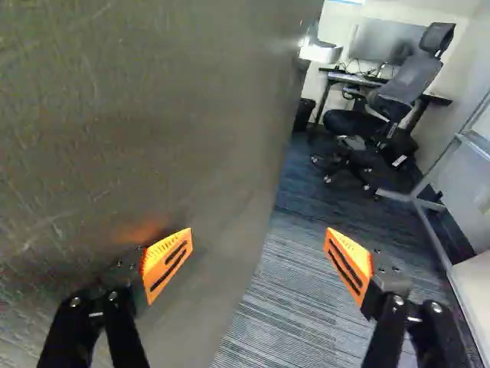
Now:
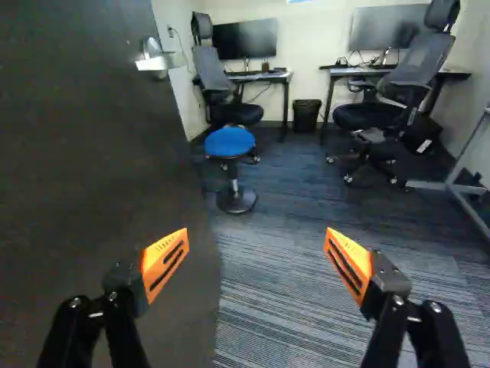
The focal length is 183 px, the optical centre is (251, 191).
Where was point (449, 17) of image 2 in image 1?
[441, 44]
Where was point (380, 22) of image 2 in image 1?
[381, 36]
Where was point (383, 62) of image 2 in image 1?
[378, 75]
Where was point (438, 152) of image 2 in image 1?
[409, 168]
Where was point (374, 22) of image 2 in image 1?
[376, 35]
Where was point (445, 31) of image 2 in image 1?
[435, 57]
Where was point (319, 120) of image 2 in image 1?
[311, 121]
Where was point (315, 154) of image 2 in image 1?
[301, 152]
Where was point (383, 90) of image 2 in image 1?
[371, 101]
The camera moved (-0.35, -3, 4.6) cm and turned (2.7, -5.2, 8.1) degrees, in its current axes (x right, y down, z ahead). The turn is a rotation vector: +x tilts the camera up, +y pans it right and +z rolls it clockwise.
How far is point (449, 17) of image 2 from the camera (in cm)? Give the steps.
Same point in image 1: (441, 44)
Lens distortion: too large to triangulate
Depth by eye: about 108.0 cm
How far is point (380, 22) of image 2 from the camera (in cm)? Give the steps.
Same point in image 1: (381, 36)
Lens distortion: too large to triangulate
Depth by eye: about 180.1 cm
